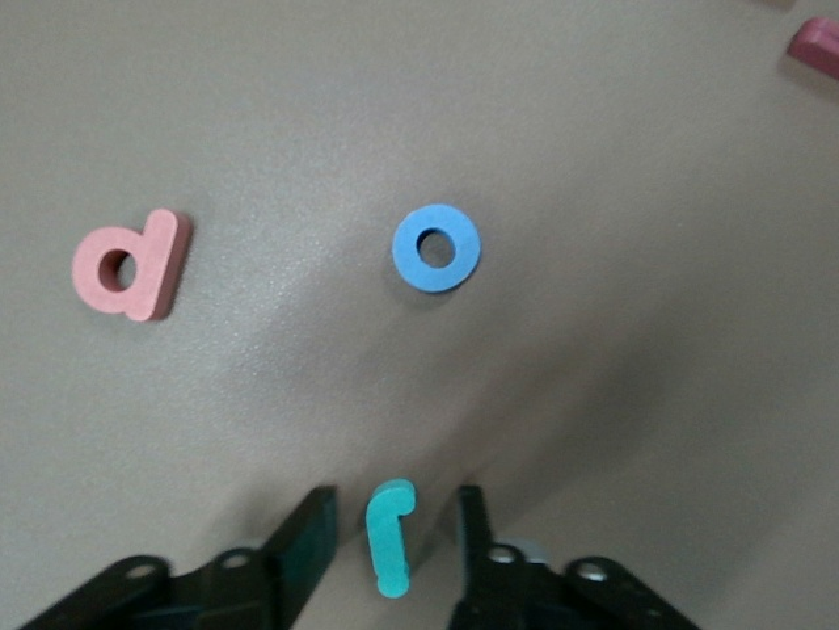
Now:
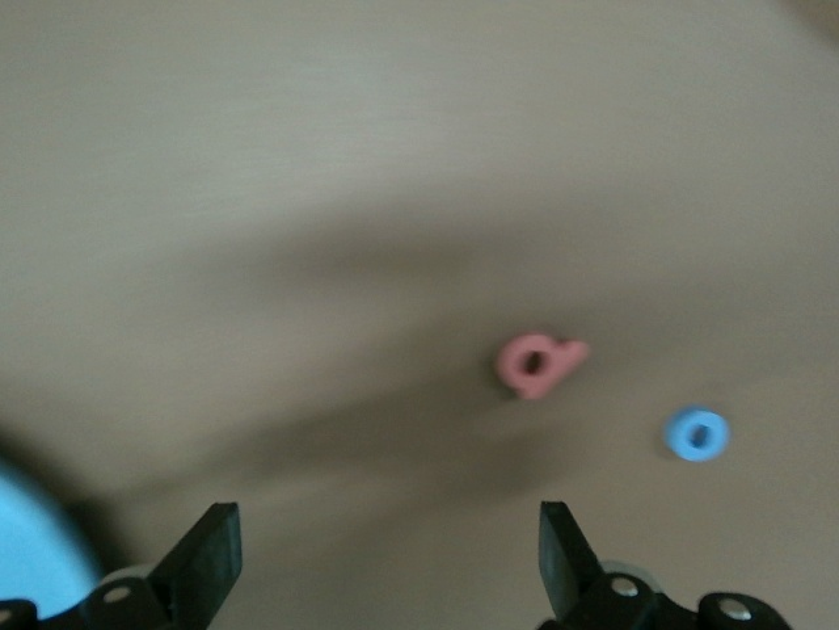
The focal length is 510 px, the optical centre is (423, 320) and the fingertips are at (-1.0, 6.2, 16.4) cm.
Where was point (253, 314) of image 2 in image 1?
out of view
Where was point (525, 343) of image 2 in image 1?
[86, 250]
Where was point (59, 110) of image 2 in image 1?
out of view
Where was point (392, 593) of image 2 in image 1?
out of view
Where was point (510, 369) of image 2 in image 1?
[91, 291]
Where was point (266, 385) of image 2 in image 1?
out of view
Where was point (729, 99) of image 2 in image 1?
out of view
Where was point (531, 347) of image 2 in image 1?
[99, 251]
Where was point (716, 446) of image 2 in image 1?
[466, 253]
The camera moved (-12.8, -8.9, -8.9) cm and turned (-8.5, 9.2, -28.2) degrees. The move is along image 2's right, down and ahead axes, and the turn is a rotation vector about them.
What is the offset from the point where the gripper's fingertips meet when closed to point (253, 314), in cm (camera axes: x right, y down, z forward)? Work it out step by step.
Match in image 1: out of view, so can't triangulate
Depth by eye ≈ 20.0 cm
Right of the camera = (x - centre x) * depth / focal length = (253 - 423) * 20.0 / 510 = -6.7 cm
Down from the camera = (y - centre y) * depth / focal length = (314 - 320) * 20.0 / 510 = -0.2 cm
Offset = (right, down, depth) - fingertips = (-6.7, -0.2, 20.0) - (-1.0, 6.2, 16.4) = (-5.7, -6.4, 3.6) cm
Is that point where the fingertips would close? no
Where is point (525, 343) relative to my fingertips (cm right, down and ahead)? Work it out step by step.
Match in image 1: (86, 250)
Lens distortion: small
With the camera's turn undone = (86, 250) rotated by (8.5, -9.2, 28.2) degrees = (42, -46)
Parallax in x = 42 - 525 = -483 px
Pixels from centre = 42 - 423 = -381 px
Depth = (focal length * move right - pixels from centre * move ahead) / parallax = (510 * (-12.8) - (-381) * (-8.9)) / (-483) = (-6528 - 3390.9) / (-483) = -9918.9 / (-483) = 20.5 cm
Right of the camera = (x - centre x) * depth / focal length = (525 - 423) * 20.5 / 510 = 4.1 cm
Down from the camera = (y - centre y) * depth / focal length = (343 - 320) * 20.5 / 510 = 0.9 cm
Offset = (right, down, depth) - fingertips = (4.1, 0.9, 20.5) - (-1.0, 6.2, 16.4) = (5.1, -5.3, 4.1) cm
Is that point where the fingertips would close? no
